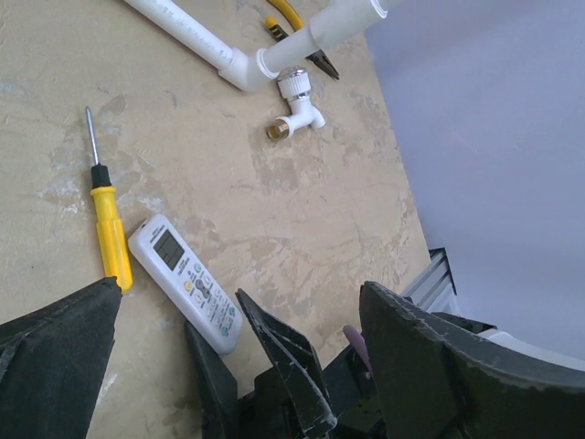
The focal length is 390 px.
In this image, the depth of the spot at (x=288, y=71) is roughly 482 mm.
Comparing the spot at (x=397, y=75) with the spot at (x=55, y=149), the object at greater depth is the spot at (x=397, y=75).
The depth of the spot at (x=556, y=52) is 625 mm.
The distance from the camera to the spot at (x=448, y=309) is 778 mm.
